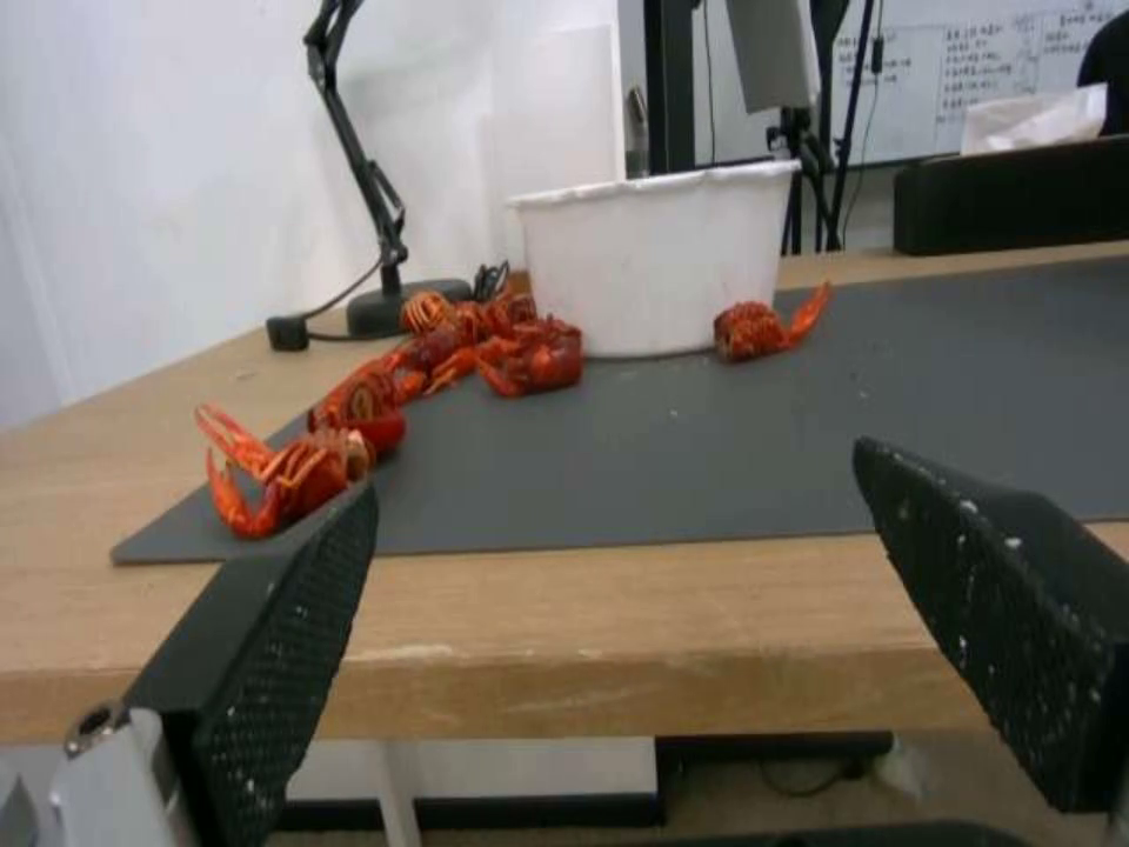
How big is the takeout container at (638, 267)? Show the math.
Actual size: about 17.7 cm
Endpoints: (533, 281), (779, 249)
Size in the image = sqrt((779 - 533)^2 + (281 - 249)^2) = 248 px
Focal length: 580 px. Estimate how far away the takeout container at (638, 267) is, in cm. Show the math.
Distance = focal length * actual size / size in the image = 580 * 17.7 / 248 = 41.4 cm
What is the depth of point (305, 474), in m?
0.235
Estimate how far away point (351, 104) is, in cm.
77.0
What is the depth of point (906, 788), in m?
1.050
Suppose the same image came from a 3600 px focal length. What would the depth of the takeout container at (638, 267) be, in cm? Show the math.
Distance = focal length * actual size / size in the image = 3600 * 17.7 / 248 = 256.9 cm
